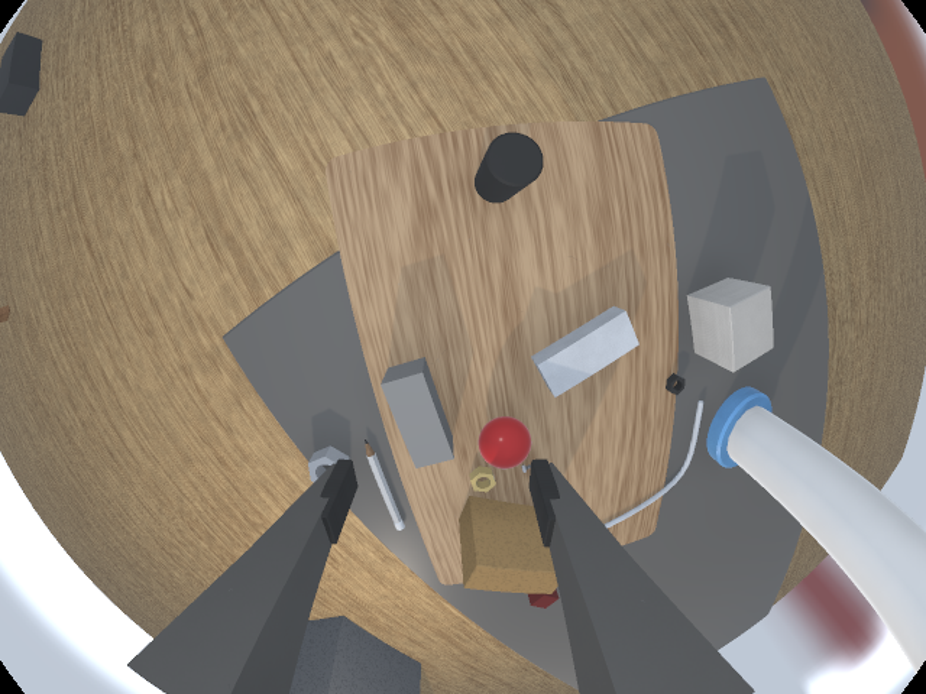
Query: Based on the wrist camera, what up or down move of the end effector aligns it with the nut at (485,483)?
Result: 0.101m down.
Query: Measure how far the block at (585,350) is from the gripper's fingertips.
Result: 0.145m.
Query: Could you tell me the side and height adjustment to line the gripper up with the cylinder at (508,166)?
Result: 0.032m right, 0.132m up.
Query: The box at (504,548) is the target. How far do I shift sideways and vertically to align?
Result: 0.041m right, 0.123m down.
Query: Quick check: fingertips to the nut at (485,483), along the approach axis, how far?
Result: 0.116m.
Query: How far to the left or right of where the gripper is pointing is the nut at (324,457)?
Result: 0.100m left.
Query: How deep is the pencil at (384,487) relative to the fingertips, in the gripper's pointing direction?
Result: 0.108m.
